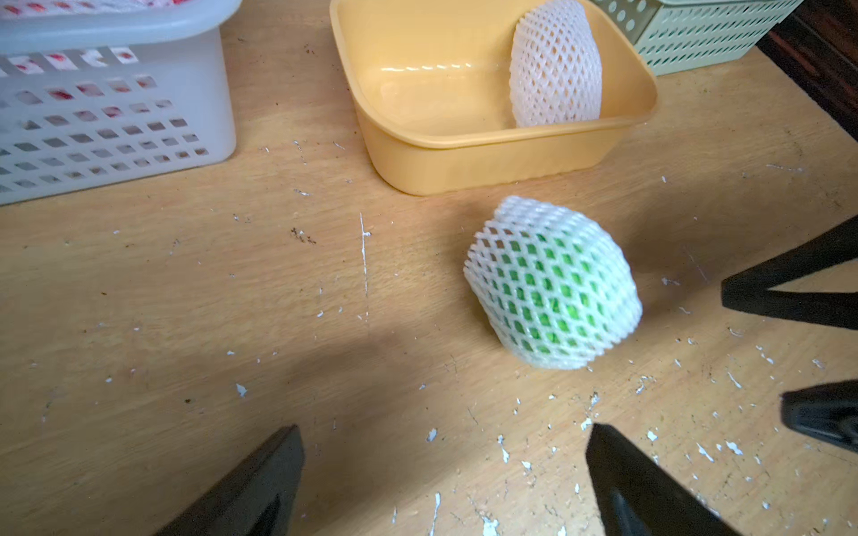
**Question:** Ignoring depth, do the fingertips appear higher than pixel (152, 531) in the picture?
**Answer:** Yes.

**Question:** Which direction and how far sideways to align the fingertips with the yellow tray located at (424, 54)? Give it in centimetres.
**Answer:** I'd say 1.3 centimetres left.

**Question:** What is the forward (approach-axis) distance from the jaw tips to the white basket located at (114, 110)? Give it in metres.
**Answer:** Close to 0.101 metres.

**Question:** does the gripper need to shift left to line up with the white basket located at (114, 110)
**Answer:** yes

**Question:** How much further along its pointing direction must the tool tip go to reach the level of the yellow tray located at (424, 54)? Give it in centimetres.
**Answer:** Around 26.2 centimetres forward.

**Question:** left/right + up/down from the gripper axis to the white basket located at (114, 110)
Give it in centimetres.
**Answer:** It's 15.8 centimetres left and 8.8 centimetres up.

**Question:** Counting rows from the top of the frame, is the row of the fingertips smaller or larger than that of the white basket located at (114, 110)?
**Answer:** The row number is larger for the fingertips.

